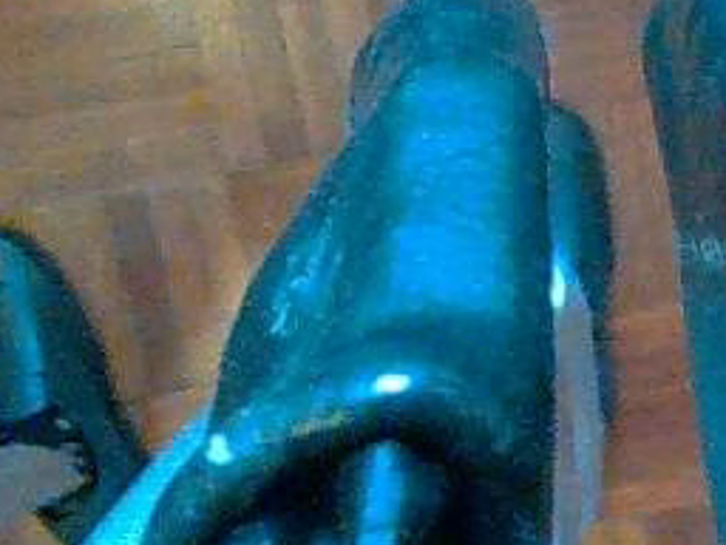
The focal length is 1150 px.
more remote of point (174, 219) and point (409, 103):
point (174, 219)
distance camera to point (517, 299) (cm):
6.3
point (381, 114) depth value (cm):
7.1
